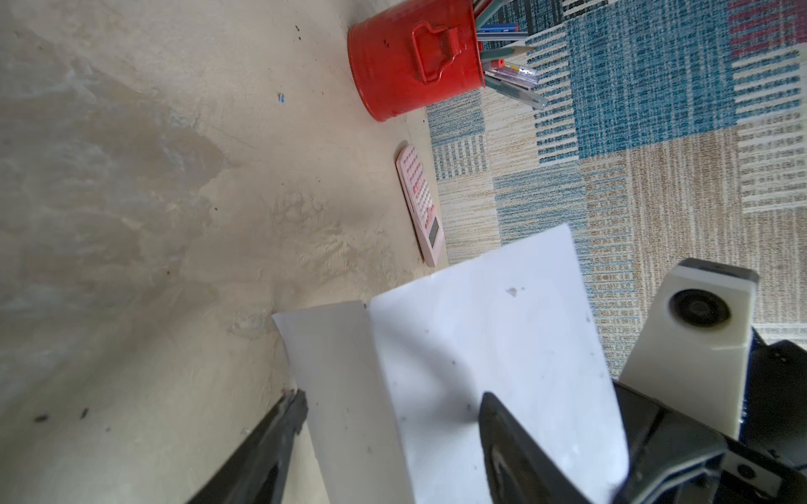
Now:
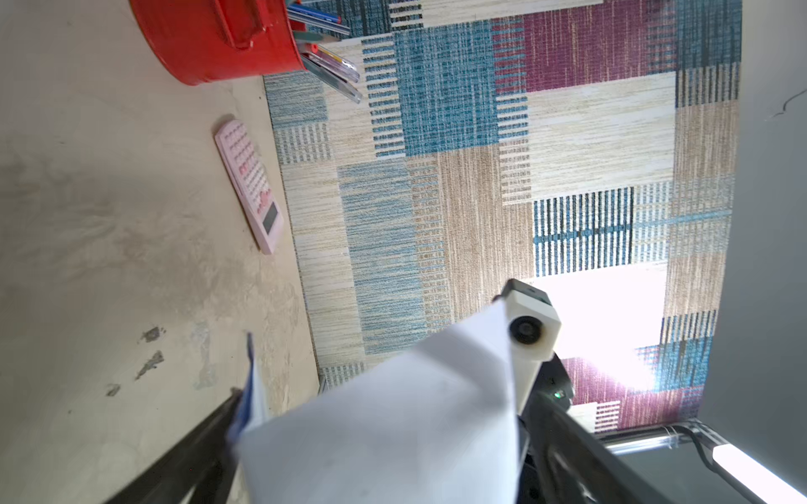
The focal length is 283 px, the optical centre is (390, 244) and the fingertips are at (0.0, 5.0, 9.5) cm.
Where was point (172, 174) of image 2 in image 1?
[371, 198]
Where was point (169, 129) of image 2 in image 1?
[369, 161]
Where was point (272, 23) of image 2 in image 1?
[461, 50]
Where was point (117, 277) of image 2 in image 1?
[343, 283]
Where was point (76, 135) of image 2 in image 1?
[324, 174]
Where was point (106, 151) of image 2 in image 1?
[338, 184]
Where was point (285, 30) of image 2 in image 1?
[472, 54]
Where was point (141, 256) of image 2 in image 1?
[355, 267]
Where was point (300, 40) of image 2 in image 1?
[486, 59]
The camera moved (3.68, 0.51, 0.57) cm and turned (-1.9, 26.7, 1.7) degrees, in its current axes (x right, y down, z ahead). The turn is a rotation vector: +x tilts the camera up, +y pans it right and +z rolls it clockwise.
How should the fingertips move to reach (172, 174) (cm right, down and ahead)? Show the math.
Match in image 1: (371, 198)
Lens distortion: small
Corrected for the turn = (371, 198) rotated by (1.9, -26.7, -1.7) degrees = (220, 183)
Shift in x = 220 - 172 = 48 px
Pixels from centre = 220 - 390 = -170 px
Depth = (focal length × move right - pixels from centre × move ahead) / shift = (283 × 3.68 - (-170) × 0.57) / 48 = (1041.44 - (-96.9)) / 48 = 1138.34 / 48 = 23.7 cm
Right of the camera ≈ -18.2 cm
Down from the camera ≈ -5.5 cm
From the fingertips = (right, down, depth) - fingertips = (-18.2, -5.5, 23.7) - (0.0, 5.0, 9.5) = (-18.2, -10.5, 14.2) cm
If I closed now, would that point be between the fingertips? no
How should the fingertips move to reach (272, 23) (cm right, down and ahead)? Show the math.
Match in image 1: (461, 50)
Lens distortion: small
Corrected for the turn = (461, 50) rotated by (1.9, -26.7, -1.7) degrees = (321, 36)
Shift in x = 321 - 272 = 49 px
Pixels from centre = 321 - 390 = -69 px
Depth = (focal length × move right - pixels from centre × move ahead) / shift = (283 × 3.68 - (-69) × 0.57) / 49 = (1041.44 - (-39.33)) / 49 = 1080.77 / 49 = 22.1 cm
Right of the camera ≈ -9.2 cm
Down from the camera ≈ -16.2 cm
From the fingertips = (right, down, depth) - fingertips = (-9.2, -16.2, 22.1) - (0.0, 5.0, 9.5) = (-9.2, -21.2, 12.6) cm
If I closed now, would that point be between the fingertips? no
